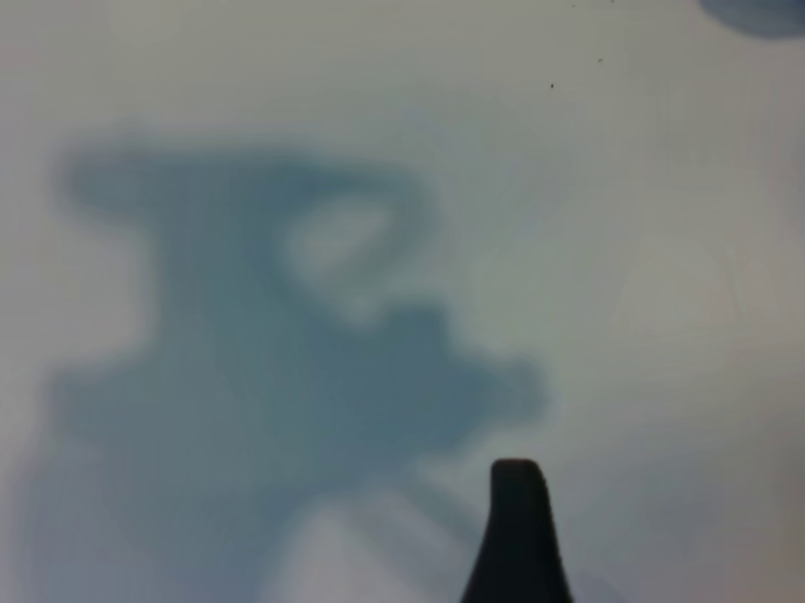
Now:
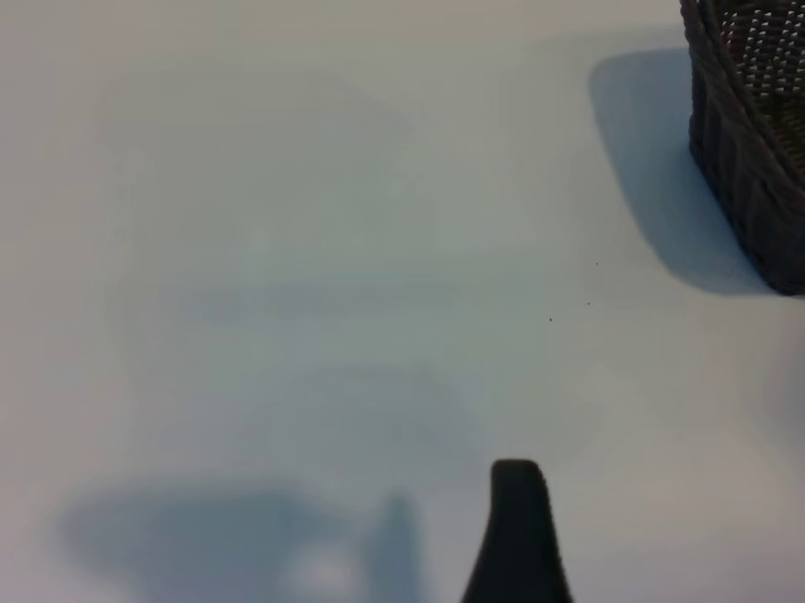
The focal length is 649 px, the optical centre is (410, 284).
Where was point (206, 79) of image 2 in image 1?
out of view
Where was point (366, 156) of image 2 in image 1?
out of view
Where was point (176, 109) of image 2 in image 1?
out of view
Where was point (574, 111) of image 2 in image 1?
out of view
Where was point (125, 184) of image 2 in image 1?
out of view
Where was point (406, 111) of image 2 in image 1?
out of view
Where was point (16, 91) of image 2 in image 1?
out of view
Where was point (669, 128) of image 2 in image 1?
out of view
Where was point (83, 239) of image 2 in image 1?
out of view
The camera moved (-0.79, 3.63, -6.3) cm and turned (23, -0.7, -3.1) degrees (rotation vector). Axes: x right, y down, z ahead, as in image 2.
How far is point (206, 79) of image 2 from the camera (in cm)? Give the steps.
Same point in image 1: out of view, so can't triangulate
Depth by eye ≈ 38.0 cm
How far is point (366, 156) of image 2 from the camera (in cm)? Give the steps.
Same point in image 1: out of view, so can't triangulate
Depth by eye ≈ 35.4 cm
